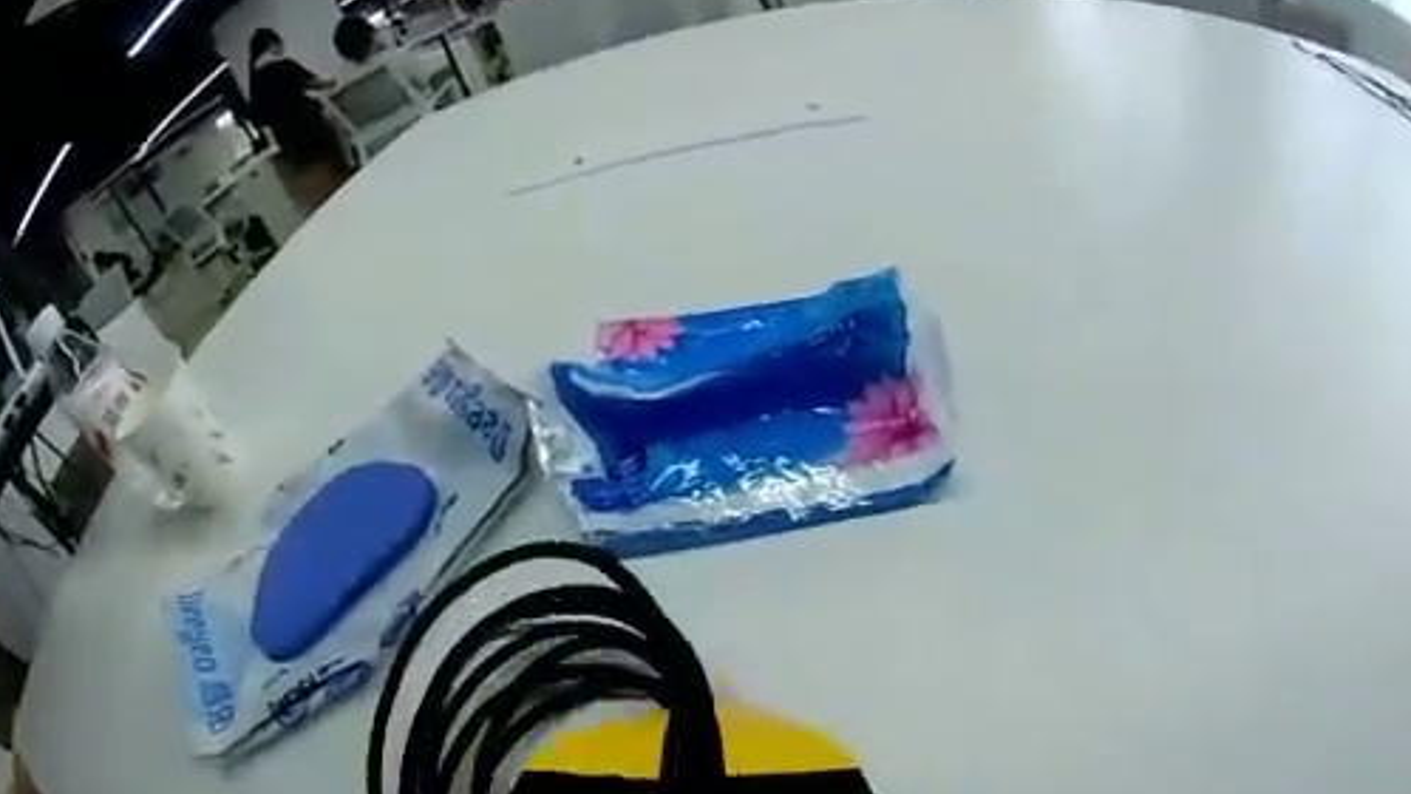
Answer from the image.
Input: Looking at the blue tissue pack at (732, 423), how wide is it?
a. 29.3 cm
b. 14.1 cm
Output: b.
Input: What is the Euclidean distance between the wipes pack at (290, 628) and the blue tissue pack at (732, 423)?
a. 38.9 cm
b. 19.5 cm
Output: b.
